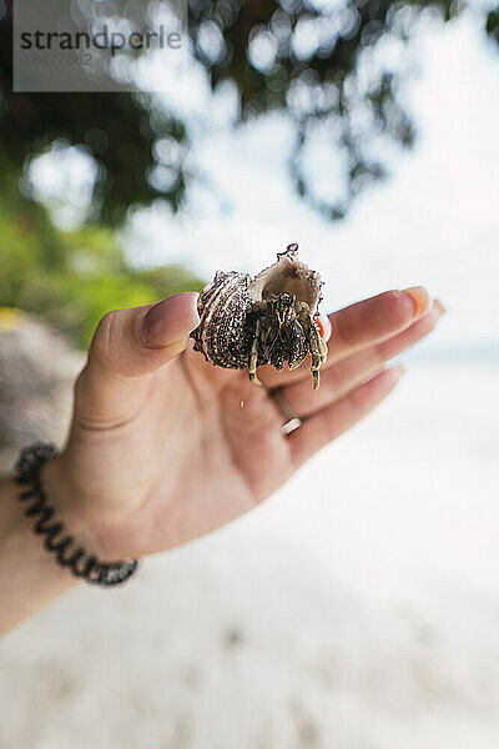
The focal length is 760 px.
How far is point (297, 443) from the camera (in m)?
0.303
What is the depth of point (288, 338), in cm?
17.0
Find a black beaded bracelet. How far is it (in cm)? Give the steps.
Location: (56, 527)
Edge pixels: (19, 456), (106, 587)
Size in the image = sqrt((106 - 19)^2 + (587 - 456)^2) = 157 px
True size ≈ 6.0 cm
Depth = focal length * true size / size in the image = 760 * 6.0 / 157 = 29.0 cm
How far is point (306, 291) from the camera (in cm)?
17.3
